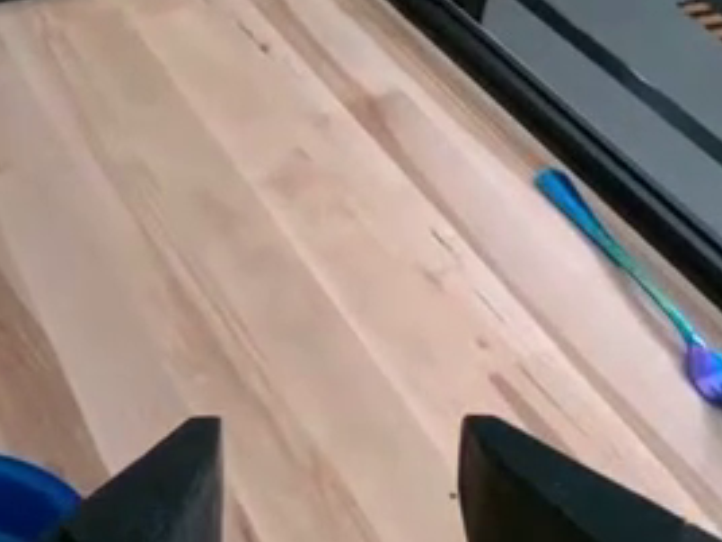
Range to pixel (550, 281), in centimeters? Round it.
47cm
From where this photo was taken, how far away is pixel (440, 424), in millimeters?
399mm
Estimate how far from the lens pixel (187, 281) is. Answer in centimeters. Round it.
44cm
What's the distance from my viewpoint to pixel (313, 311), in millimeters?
435mm
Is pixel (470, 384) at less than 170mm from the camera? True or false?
False
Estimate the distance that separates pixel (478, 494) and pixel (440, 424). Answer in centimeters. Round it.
30cm
